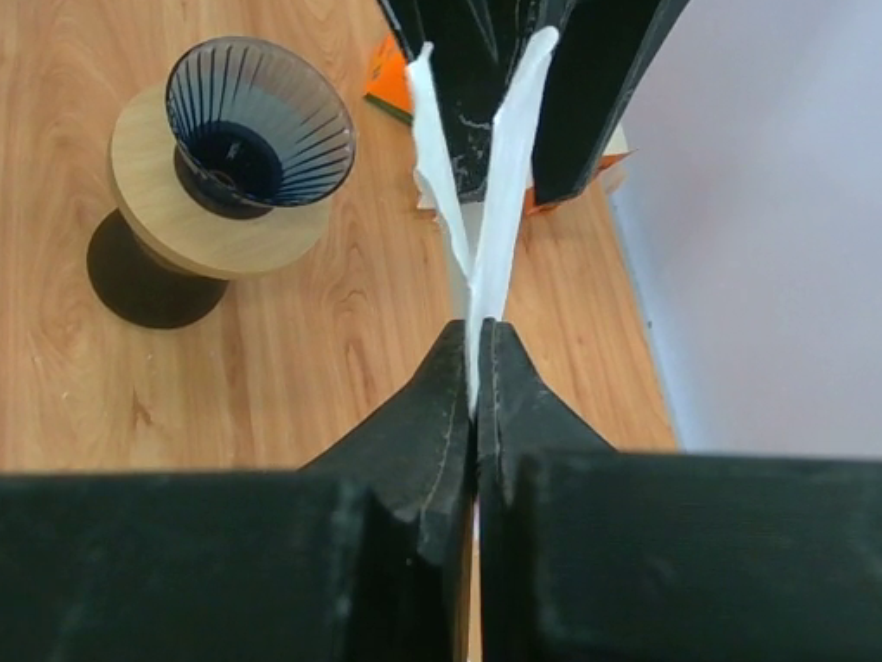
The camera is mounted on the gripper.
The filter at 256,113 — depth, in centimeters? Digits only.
40.4
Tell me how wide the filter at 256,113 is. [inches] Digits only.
3.4
